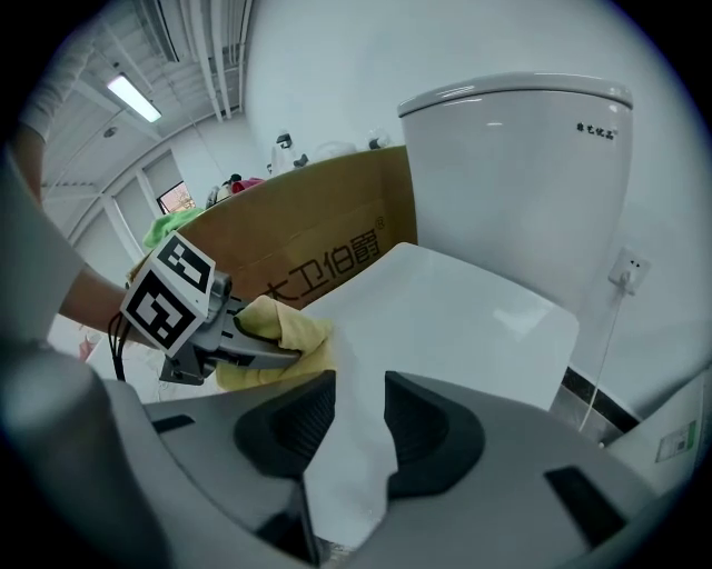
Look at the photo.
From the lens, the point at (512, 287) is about 19.3cm away.
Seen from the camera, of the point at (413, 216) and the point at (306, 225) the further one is the point at (413, 216).
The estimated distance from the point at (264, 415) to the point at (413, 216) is 55.3cm.
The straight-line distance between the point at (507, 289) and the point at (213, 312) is 36.5cm.
